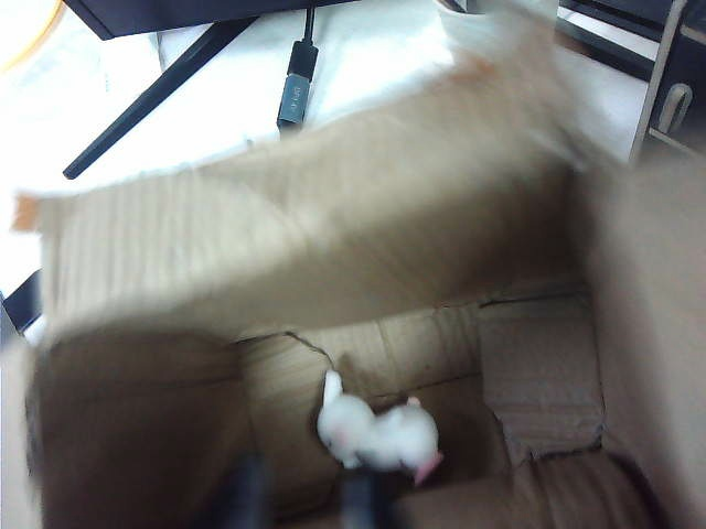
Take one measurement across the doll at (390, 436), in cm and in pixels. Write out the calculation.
Real size ≈ 6.5 cm
Endpoints: (318, 412), (439, 453)
Apparent size = √((439 - 318)² + (453 - 412)²) = 128 px
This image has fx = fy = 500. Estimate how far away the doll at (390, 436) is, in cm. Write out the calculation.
Depth = focal length · real size / apparent size = 500 · 6.5 / 128 = 25.4 cm
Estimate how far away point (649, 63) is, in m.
0.318
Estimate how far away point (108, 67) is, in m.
0.506
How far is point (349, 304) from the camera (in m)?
0.236
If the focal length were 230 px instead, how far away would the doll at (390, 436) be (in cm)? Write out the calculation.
Depth = focal length · real size / apparent size = 230 · 6.5 / 128 = 11.7 cm
